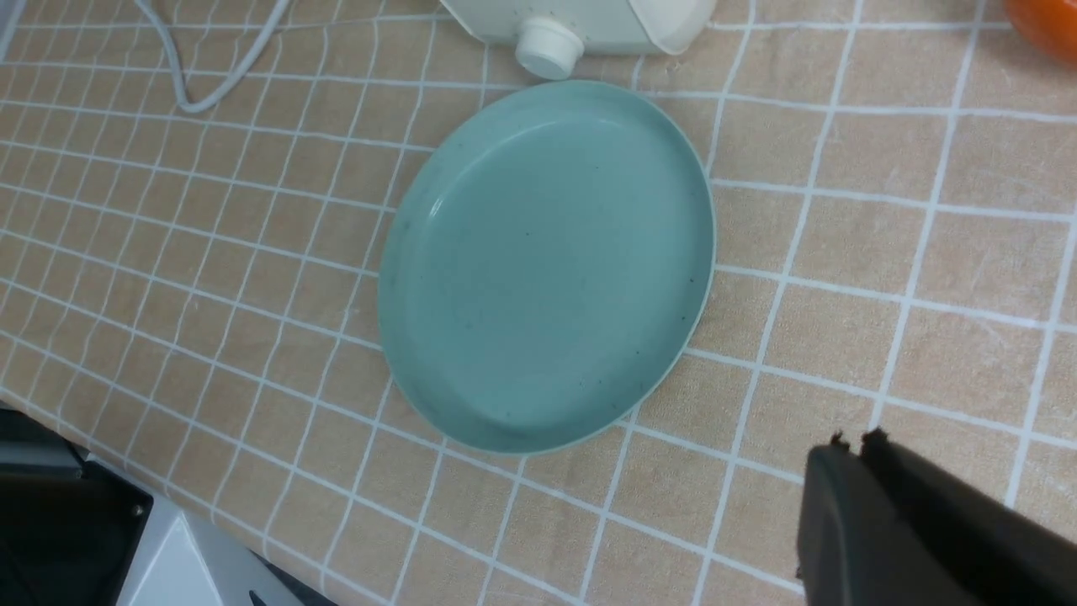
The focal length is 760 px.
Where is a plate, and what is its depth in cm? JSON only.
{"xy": [543, 283], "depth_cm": 38.5}
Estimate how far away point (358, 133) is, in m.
0.481
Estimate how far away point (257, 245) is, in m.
0.505
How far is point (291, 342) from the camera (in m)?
0.466
